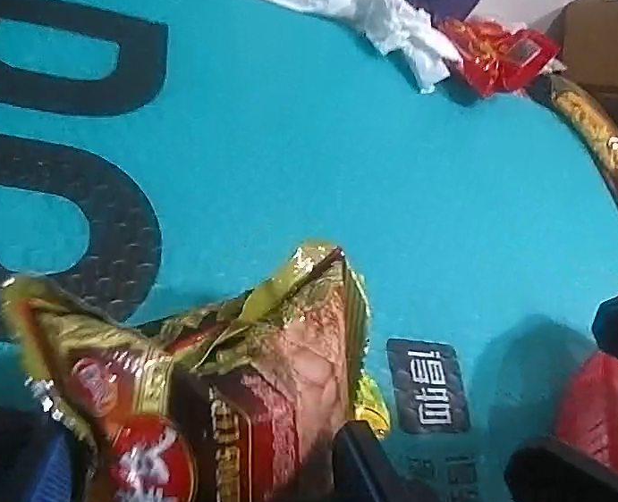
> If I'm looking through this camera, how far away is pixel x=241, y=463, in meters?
0.109
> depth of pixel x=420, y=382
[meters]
0.208
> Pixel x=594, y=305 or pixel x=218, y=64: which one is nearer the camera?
pixel x=218, y=64
